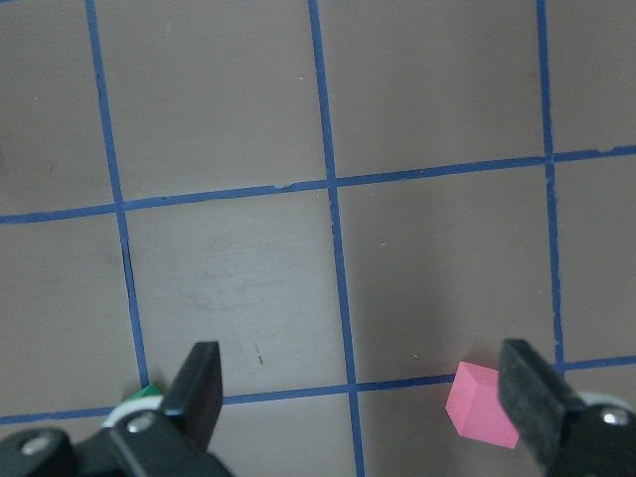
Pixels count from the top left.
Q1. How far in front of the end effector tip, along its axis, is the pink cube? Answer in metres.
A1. 0.280 m

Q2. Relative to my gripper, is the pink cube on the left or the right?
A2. right

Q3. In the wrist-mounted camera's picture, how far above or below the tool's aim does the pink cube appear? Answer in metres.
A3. 0.200 m down

